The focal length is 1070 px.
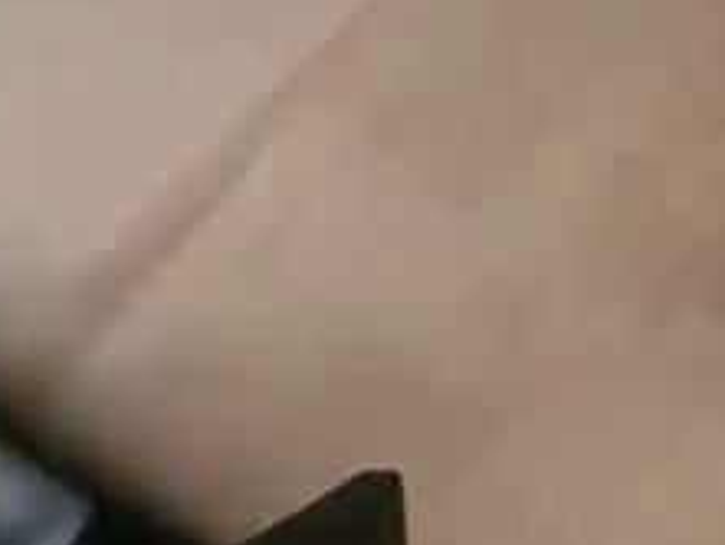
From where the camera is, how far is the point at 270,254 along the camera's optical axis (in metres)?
0.27

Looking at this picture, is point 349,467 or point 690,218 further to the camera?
point 349,467

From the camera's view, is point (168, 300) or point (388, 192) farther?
point (168, 300)

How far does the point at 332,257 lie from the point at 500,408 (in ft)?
0.19

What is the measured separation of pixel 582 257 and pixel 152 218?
0.10m

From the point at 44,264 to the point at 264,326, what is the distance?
0.06m

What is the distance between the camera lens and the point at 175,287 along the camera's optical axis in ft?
0.92

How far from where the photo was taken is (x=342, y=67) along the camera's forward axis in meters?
0.25

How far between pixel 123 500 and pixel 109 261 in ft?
0.22

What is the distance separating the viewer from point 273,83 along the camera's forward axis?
256 mm

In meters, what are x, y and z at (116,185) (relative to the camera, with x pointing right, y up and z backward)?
(-0.057, 0.020, -0.274)

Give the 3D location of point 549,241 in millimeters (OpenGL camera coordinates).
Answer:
(46, 8, -257)

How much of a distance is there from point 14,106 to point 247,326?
73mm

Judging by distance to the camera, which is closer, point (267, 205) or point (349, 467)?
point (267, 205)

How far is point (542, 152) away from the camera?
24.9cm

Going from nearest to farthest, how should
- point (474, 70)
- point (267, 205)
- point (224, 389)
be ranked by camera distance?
point (474, 70) < point (267, 205) < point (224, 389)

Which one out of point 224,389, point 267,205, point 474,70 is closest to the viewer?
point 474,70

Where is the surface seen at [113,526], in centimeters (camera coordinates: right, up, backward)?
(-6.2, -6.6, -29.1)

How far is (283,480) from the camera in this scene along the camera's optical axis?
0.30 meters

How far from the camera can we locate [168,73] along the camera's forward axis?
260 mm

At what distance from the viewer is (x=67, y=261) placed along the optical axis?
285 mm

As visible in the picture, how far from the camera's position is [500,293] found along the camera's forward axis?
265mm
